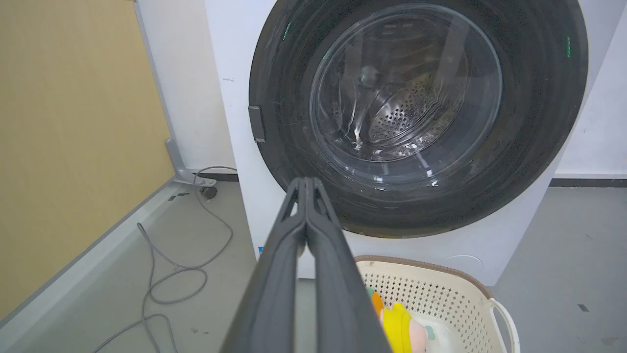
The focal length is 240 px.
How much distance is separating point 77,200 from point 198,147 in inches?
19.52

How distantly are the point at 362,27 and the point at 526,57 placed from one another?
235mm

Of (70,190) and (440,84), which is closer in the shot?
(440,84)

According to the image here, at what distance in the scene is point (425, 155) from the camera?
1.570 ft

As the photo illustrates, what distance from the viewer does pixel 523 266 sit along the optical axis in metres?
0.675

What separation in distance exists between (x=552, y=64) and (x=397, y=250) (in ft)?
1.424

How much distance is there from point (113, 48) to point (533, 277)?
1.462 meters

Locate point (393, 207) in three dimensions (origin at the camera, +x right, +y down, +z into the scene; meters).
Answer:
(0.154, 0.072, 0.459)

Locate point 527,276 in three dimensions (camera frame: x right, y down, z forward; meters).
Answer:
(0.607, 0.301, 0.647)

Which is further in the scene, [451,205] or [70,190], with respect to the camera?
[70,190]

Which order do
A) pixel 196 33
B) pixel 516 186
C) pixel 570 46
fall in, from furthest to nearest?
pixel 196 33 → pixel 516 186 → pixel 570 46

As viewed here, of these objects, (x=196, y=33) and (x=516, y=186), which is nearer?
(x=516, y=186)

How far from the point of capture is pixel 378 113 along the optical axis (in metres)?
0.456

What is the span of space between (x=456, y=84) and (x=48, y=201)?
101.9 centimetres

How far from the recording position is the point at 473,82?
398 millimetres

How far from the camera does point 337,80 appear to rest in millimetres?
421

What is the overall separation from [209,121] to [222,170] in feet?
0.791

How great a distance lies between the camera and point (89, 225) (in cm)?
73.4

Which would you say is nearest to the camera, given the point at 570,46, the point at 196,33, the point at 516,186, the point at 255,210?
the point at 570,46

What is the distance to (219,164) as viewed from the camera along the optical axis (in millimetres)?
1153

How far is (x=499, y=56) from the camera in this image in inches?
13.73

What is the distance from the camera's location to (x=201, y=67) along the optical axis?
0.940 meters

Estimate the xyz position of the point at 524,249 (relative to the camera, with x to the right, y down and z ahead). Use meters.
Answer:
(0.667, 0.251, 0.727)
